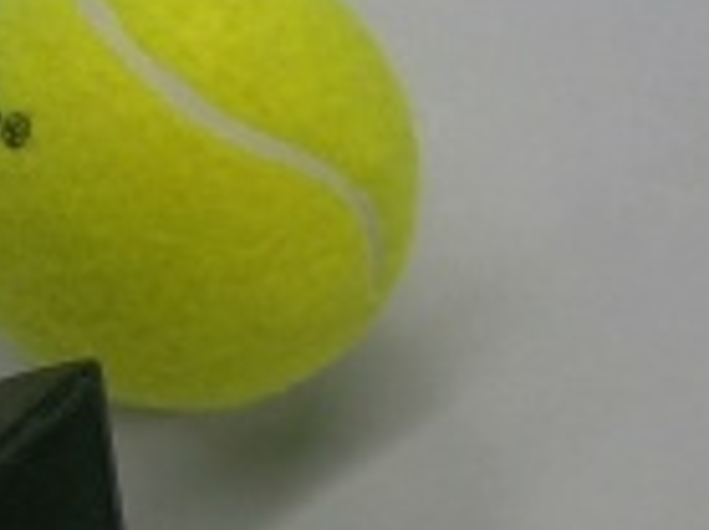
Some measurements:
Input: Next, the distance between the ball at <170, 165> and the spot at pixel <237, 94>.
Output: 0.012 metres
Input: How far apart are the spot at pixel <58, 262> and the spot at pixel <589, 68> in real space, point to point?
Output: 0.134 metres
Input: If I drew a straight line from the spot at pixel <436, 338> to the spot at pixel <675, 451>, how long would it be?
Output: 0.047 metres
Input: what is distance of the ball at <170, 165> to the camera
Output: 0.134 metres
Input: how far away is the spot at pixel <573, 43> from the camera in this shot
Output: 0.237 metres
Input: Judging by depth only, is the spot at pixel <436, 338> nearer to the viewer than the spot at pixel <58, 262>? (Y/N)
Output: N
